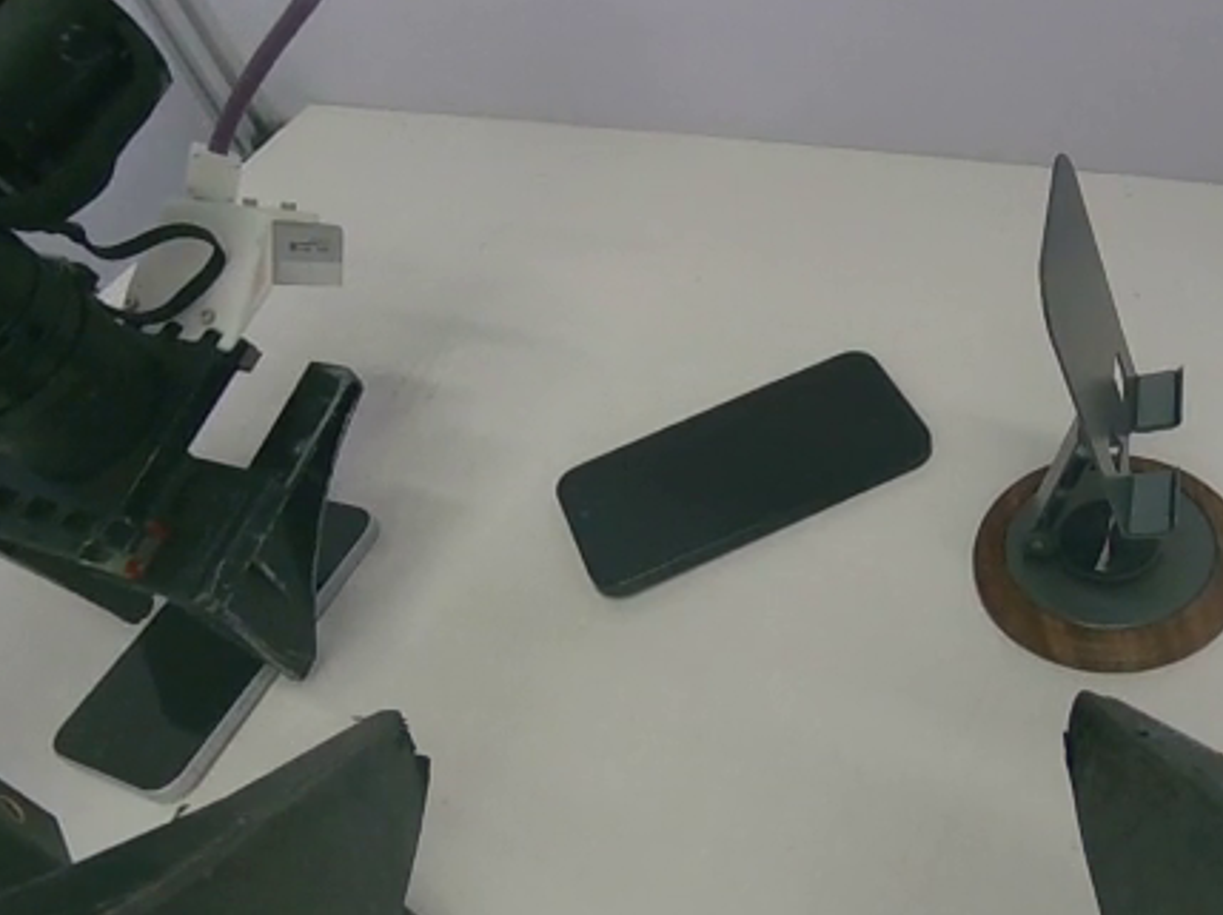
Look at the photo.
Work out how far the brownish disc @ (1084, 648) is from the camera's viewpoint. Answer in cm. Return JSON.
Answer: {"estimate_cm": 37.3}
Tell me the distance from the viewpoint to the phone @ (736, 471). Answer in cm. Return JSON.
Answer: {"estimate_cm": 45.2}
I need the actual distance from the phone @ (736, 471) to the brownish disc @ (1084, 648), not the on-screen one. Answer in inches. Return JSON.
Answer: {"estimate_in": 6.2}
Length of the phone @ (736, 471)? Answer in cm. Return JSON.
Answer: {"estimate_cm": 14.5}
